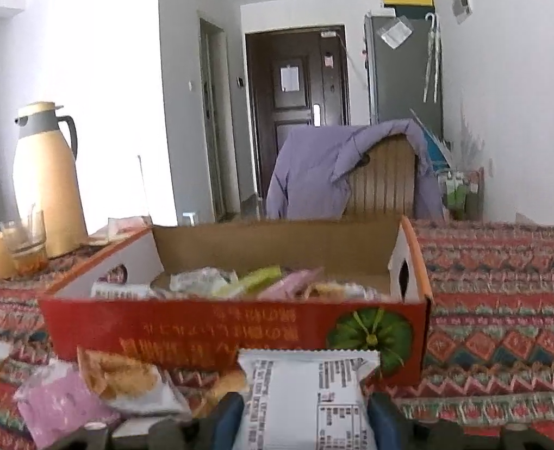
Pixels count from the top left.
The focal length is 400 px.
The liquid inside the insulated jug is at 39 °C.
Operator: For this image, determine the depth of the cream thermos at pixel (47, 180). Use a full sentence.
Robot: Seen from the camera, the cream thermos at pixel (47, 180) lies at a depth of 69.2 cm.
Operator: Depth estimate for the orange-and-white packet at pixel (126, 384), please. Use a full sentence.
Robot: From where the picture was taken, the orange-and-white packet at pixel (126, 384) is about 24.2 cm away.
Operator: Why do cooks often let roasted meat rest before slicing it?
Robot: Resting helps the meat hold on to its juices when it is cut.
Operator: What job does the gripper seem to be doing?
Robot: It seems to be moving small wrapped packets into or out of an open box.
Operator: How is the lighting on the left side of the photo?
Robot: It is very bright there, with the wall washed out to almost pure white.
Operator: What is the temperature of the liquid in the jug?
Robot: 39 °C
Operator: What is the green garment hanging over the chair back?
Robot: The garment is purple, not green; it looks like a jacket or shirt.
